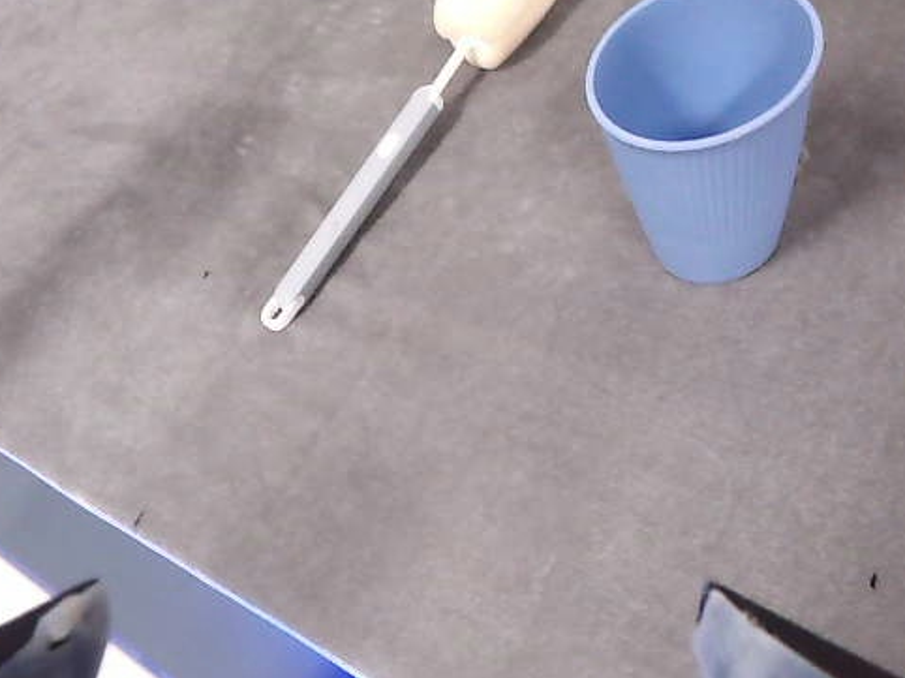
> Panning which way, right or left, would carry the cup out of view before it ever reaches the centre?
left
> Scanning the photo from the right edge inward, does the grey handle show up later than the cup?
yes
